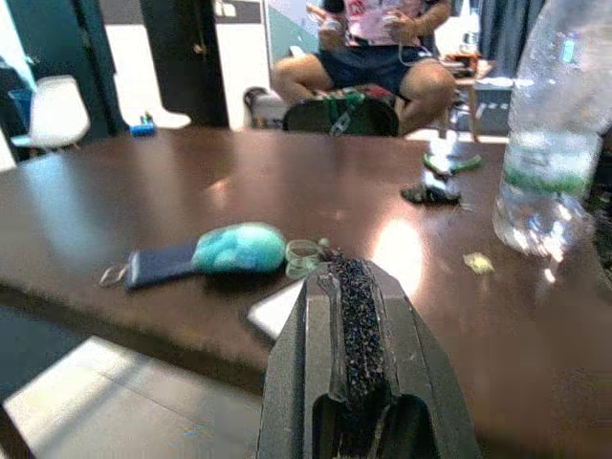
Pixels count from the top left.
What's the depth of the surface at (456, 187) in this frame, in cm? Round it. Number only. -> 53
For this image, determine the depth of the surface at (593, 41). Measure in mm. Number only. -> 295
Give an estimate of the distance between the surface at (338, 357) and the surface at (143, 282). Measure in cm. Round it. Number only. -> 34
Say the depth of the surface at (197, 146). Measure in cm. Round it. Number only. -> 86
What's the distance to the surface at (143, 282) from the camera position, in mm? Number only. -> 368
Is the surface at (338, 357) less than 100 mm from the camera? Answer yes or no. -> yes
